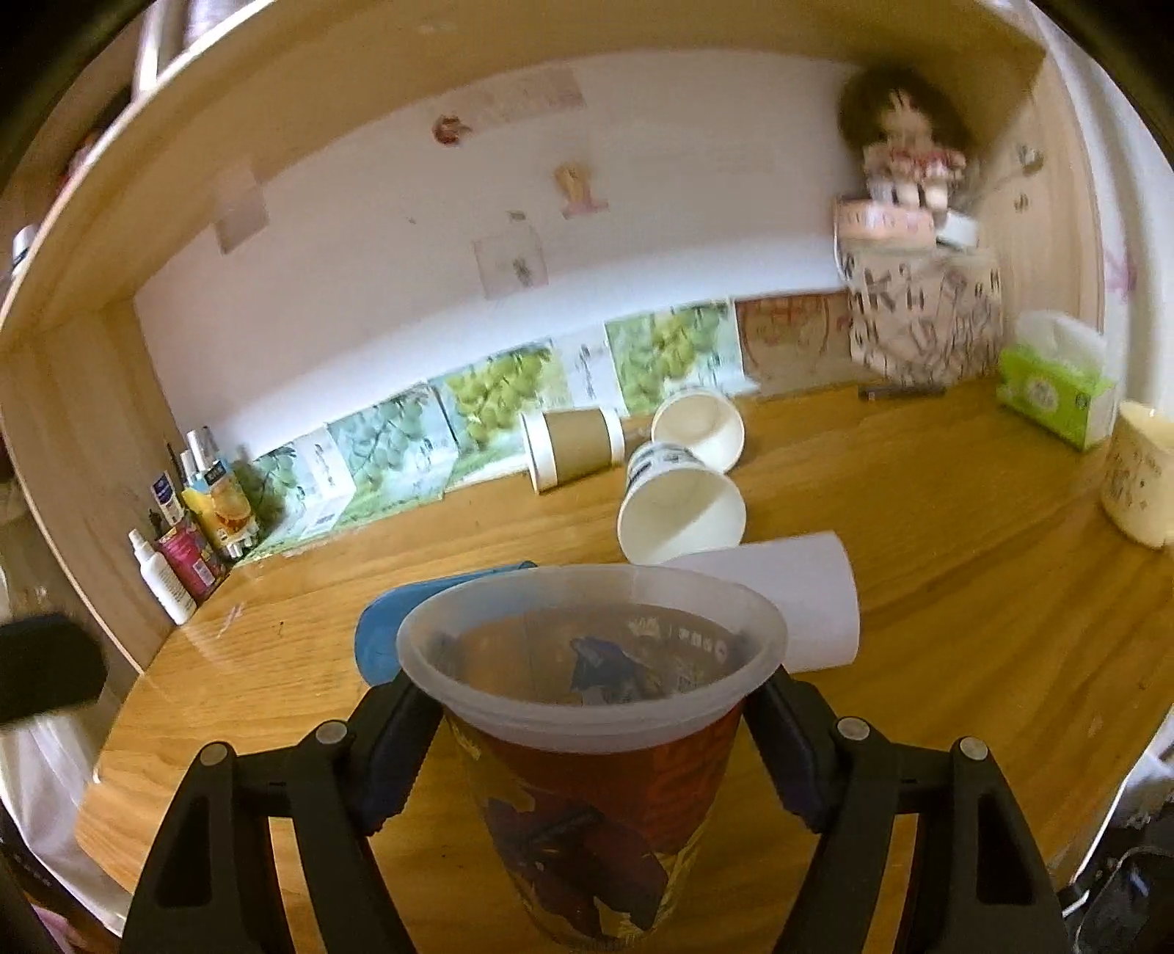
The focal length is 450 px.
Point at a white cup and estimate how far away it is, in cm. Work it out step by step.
Pixel: (679, 508)
Edges: (619, 511), (735, 484)
Apparent span = sqrt((735 - 619)^2 + (511 - 484)^2) = 119 px
True span: about 6.5 cm
Distance from the camera = focal length * true span / apparent span = 450 * 6.5 / 119 = 24.6 cm
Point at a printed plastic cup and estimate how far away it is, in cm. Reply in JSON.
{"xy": [564, 641], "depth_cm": 11.8}
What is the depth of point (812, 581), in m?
0.17
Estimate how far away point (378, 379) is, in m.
0.47
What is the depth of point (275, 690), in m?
0.26
